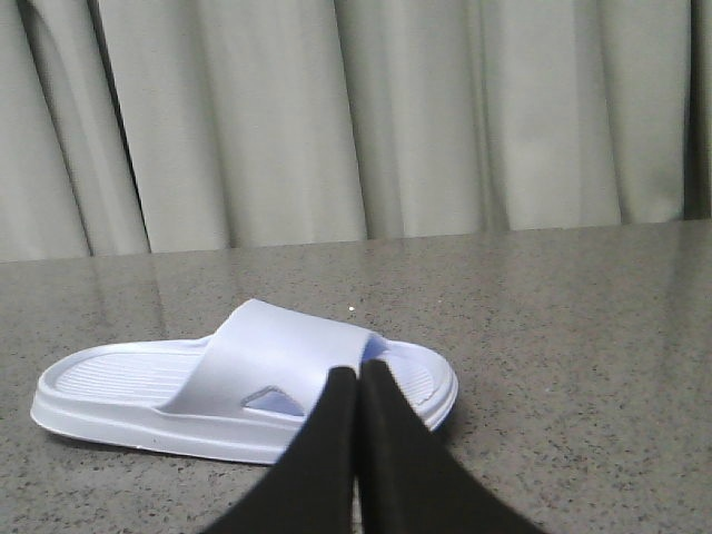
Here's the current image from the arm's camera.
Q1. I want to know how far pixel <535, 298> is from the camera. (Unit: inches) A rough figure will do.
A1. 17 inches

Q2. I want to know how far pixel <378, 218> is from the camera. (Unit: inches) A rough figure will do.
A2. 26 inches

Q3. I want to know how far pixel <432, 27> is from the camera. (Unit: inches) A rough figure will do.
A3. 23 inches

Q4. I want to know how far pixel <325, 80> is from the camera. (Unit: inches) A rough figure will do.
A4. 23 inches

